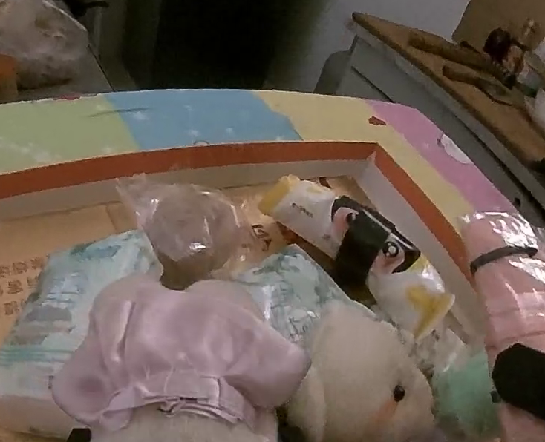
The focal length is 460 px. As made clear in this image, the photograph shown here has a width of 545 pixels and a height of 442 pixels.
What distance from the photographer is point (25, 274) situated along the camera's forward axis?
0.189m

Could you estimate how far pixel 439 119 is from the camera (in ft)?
3.020

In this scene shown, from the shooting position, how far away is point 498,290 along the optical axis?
147mm

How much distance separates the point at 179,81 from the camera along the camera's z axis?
186.8 centimetres

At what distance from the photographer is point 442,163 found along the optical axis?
41.9cm

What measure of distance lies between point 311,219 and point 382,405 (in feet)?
0.411

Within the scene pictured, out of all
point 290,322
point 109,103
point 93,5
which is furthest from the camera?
point 93,5

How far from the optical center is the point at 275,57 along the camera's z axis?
2.146 m

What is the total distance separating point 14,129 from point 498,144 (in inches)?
31.55

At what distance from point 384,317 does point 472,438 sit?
0.249ft

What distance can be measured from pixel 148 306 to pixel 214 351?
0.062 ft

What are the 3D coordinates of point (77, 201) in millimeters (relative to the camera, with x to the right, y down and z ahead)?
(-100, -13, 223)

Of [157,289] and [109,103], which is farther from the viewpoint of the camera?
[109,103]

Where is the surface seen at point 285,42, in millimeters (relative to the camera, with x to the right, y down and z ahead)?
(91, -870, 2102)

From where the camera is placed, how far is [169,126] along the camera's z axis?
1.050ft

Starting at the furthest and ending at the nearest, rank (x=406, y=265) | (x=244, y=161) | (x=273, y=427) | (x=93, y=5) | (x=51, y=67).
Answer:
(x=93, y=5) → (x=51, y=67) → (x=244, y=161) → (x=406, y=265) → (x=273, y=427)

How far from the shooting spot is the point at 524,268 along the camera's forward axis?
0.498 feet

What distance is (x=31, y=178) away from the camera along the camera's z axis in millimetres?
202

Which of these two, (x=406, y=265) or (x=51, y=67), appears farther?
(x=51, y=67)

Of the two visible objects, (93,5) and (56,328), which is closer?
(56,328)

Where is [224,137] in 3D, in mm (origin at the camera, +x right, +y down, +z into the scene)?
(-33, -61, 328)

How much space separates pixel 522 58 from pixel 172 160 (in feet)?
4.343

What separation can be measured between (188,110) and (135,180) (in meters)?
0.127
